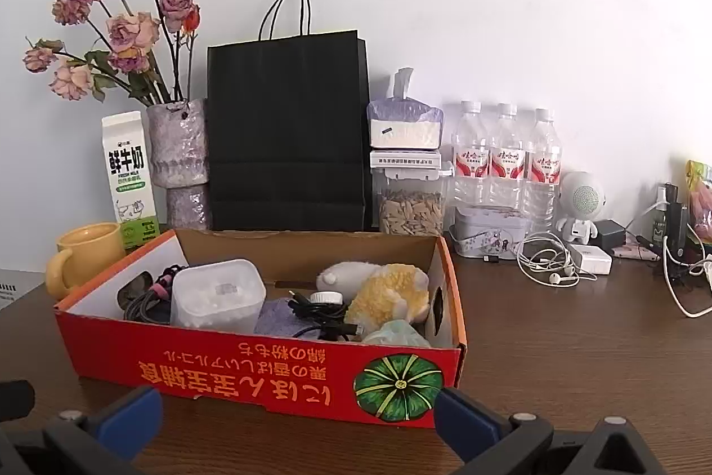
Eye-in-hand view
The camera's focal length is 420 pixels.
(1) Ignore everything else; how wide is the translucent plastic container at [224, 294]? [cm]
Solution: around 6.5 cm
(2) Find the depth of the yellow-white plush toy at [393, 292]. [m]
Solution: around 0.355 m
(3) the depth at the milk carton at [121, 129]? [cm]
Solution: around 61.5 cm
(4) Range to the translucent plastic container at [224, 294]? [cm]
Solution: around 28.5 cm
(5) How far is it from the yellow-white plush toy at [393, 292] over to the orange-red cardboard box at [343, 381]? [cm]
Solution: around 11.5 cm
